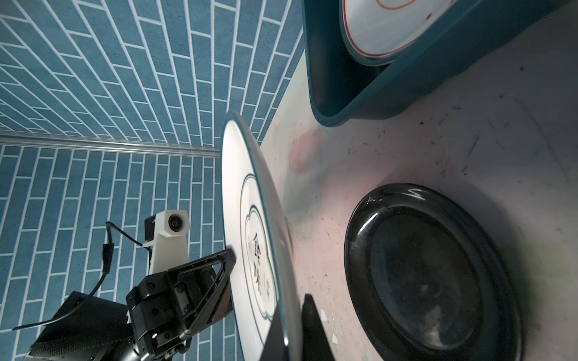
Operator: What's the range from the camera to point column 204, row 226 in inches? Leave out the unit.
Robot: 30.8
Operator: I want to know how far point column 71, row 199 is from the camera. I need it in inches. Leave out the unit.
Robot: 26.1
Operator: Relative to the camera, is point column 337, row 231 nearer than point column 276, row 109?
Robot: yes
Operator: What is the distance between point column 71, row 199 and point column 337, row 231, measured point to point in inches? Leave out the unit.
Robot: 34.5
